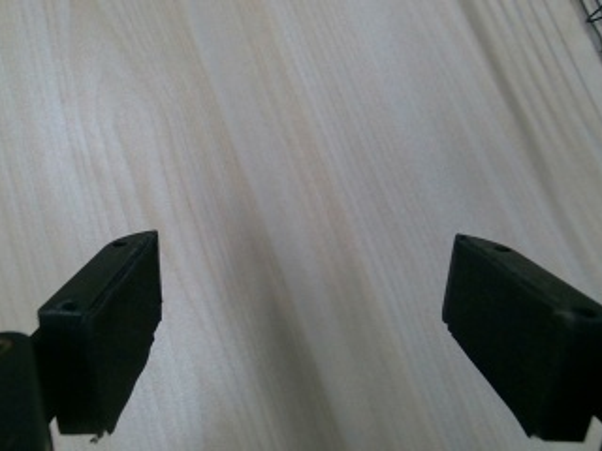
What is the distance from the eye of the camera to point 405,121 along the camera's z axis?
154 millimetres

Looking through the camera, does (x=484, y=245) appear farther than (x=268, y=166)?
No

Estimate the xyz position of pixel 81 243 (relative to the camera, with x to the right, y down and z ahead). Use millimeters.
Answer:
(-81, 7, 144)

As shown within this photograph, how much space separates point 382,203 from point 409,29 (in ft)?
0.223

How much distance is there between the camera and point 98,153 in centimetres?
14.8

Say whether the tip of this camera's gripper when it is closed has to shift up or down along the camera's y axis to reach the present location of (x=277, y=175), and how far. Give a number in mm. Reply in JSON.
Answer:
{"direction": "up", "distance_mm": 25}

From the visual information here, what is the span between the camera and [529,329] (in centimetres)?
7.5

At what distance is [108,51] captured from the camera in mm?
153

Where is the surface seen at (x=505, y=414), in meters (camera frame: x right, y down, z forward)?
(0.068, 0.064, 0.144)

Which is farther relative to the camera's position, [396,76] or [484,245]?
[396,76]

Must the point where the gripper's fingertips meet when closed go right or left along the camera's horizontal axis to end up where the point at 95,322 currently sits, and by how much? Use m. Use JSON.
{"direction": "left", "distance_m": 0.031}

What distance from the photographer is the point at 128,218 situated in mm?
146

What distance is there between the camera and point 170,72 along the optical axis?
153mm

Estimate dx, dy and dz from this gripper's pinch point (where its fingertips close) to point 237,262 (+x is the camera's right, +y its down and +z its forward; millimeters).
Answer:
(-21, 7, 33)

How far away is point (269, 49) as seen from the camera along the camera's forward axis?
15.5 centimetres

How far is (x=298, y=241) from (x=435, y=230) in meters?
0.049

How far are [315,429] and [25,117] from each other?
0.158 m

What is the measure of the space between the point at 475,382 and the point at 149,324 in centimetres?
11.3

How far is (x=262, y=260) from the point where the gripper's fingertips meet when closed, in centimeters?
3.6

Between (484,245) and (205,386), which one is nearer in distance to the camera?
(484,245)

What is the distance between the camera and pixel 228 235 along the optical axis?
14.7 cm

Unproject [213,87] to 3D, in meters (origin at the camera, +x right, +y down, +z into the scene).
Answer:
(-0.033, -0.053, 0.153)

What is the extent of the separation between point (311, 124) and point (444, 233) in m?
0.062

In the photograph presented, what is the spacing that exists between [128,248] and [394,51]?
0.124 metres

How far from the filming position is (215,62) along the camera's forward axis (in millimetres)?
154
